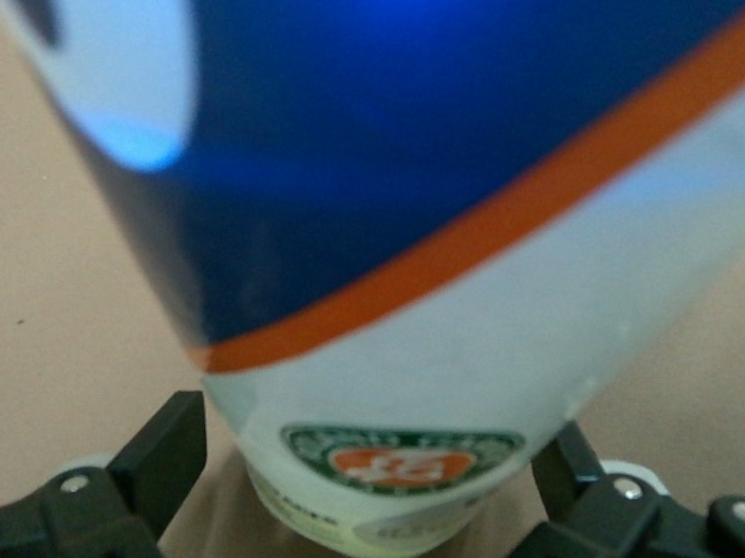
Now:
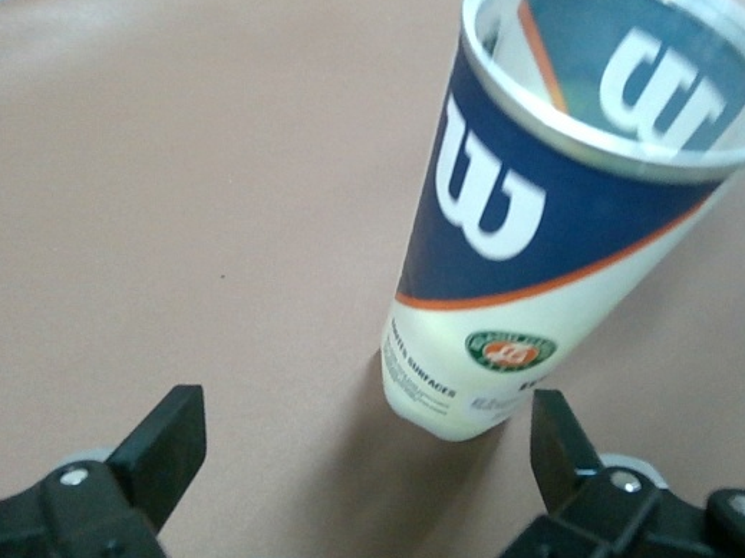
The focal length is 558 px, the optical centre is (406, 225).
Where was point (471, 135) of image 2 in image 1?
moved
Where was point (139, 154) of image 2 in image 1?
out of view
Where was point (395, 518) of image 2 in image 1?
out of view
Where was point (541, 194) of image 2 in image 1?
moved
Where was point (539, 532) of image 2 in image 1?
on the gripper
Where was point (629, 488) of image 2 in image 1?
on the gripper
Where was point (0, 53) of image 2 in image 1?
out of view
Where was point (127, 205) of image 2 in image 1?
out of view
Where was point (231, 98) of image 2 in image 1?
hidden
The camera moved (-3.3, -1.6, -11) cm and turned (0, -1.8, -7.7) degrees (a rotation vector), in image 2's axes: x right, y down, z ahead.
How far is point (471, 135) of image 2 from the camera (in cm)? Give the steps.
Match in image 1: it moved, so can't triangulate
Depth ≈ 12.6 cm
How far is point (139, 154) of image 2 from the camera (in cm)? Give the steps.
Match in image 1: out of view, so can't triangulate
Depth ≈ 34.7 cm
